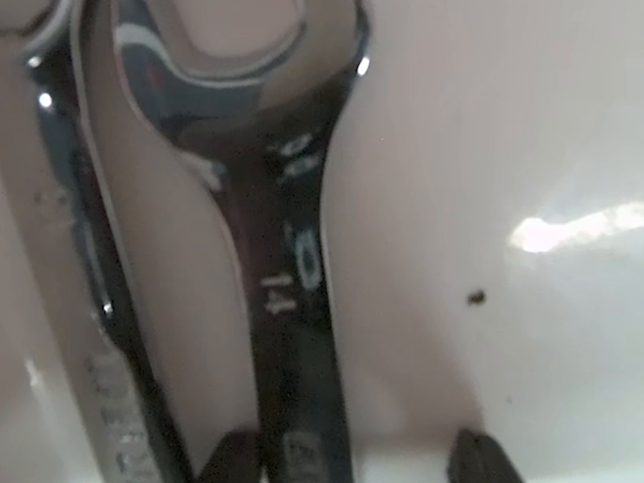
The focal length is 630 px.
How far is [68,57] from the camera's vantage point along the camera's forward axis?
75mm

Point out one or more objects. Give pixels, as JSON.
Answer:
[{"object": "ring-ended wrench", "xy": [59, 163]}]

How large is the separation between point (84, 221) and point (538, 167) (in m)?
0.060

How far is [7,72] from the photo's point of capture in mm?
76

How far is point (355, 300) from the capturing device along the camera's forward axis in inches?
3.71

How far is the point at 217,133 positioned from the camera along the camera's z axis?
0.256 feet

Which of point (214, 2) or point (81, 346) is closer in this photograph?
point (214, 2)

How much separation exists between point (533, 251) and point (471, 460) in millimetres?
28

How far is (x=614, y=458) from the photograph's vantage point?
0.352 ft

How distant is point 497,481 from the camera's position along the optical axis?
0.088 metres

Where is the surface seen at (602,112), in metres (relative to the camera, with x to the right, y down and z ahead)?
(0.035, -0.015, 0.077)

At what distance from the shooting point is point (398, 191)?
0.281ft

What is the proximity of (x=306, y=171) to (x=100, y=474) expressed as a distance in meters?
0.058

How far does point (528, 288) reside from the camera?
0.304 ft

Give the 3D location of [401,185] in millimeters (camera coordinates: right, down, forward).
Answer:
(11, -7, 85)

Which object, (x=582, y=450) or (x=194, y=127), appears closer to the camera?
(x=194, y=127)

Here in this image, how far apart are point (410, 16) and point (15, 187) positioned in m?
0.055
